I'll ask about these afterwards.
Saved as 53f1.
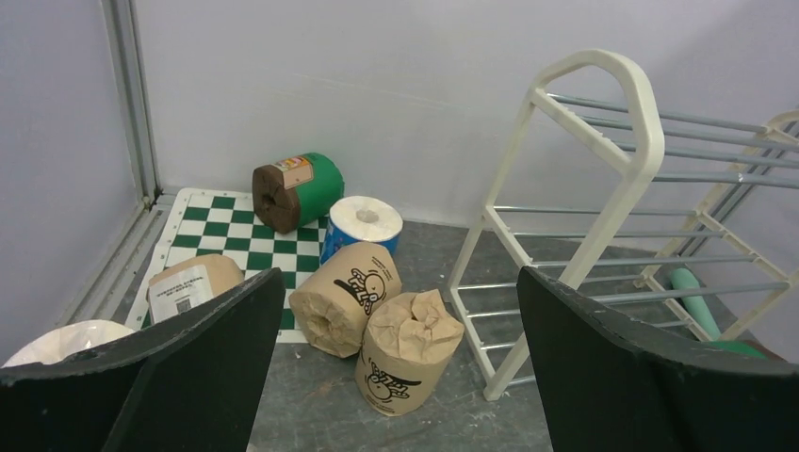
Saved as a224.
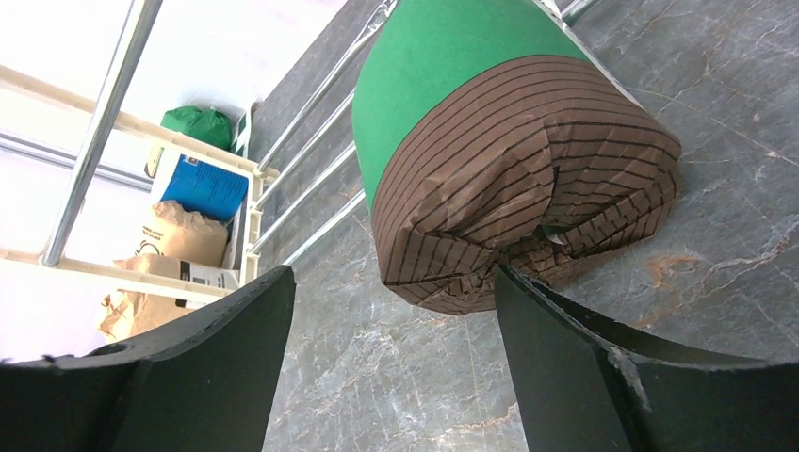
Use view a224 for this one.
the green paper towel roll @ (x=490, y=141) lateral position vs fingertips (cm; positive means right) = 2.8
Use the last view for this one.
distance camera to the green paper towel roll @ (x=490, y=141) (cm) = 11.9
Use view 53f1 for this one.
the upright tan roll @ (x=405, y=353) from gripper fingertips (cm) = 30.1
